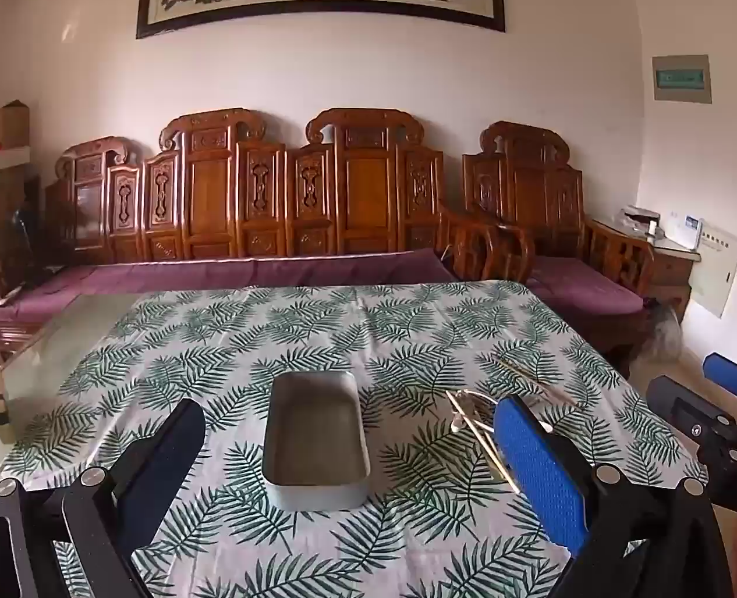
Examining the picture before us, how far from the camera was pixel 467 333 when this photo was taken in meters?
0.747

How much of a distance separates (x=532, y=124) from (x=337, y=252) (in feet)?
3.924

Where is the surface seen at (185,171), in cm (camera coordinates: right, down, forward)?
(-83.3, -58.7, 141.6)

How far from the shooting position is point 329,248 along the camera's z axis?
156.8 cm

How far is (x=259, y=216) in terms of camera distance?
4.921 ft

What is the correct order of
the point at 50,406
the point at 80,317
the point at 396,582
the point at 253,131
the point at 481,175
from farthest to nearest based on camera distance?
the point at 481,175 → the point at 253,131 → the point at 80,317 → the point at 50,406 → the point at 396,582

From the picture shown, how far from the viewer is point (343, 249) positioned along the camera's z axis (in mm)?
1571

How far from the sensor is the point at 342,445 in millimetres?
458

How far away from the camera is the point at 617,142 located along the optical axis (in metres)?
1.590

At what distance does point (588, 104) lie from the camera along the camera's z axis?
150.1cm

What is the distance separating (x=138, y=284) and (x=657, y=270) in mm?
2150

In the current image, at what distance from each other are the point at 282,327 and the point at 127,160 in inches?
54.94

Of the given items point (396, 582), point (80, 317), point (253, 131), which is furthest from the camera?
point (253, 131)

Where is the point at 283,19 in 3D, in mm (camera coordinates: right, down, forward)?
(-367, -1284, 1238)

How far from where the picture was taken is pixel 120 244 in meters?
1.436

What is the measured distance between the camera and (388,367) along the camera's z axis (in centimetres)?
63.3

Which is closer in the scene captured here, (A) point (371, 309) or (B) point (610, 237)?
(A) point (371, 309)

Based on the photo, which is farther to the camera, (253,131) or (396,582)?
(253,131)

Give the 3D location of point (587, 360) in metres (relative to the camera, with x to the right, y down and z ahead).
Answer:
(0.465, 0.130, 0.649)

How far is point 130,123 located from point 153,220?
1.766 feet

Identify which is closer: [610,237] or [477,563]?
[477,563]

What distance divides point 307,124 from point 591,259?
1.535 meters
